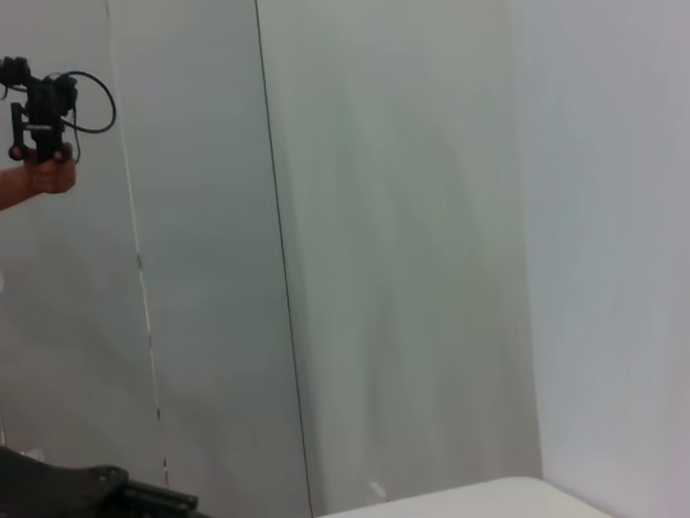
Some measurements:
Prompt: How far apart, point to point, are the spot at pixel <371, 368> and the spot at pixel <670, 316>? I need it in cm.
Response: Close to 65.9 cm.

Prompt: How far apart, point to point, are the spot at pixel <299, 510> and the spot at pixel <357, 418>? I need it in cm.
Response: Close to 47.8 cm.

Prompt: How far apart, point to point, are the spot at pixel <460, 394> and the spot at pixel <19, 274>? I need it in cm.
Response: Close to 106.8 cm.

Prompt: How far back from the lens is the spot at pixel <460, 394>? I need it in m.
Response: 0.956 m or so.

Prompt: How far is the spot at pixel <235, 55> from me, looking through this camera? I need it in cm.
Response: It's 166.9 cm away.

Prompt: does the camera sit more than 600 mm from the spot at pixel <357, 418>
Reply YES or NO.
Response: YES

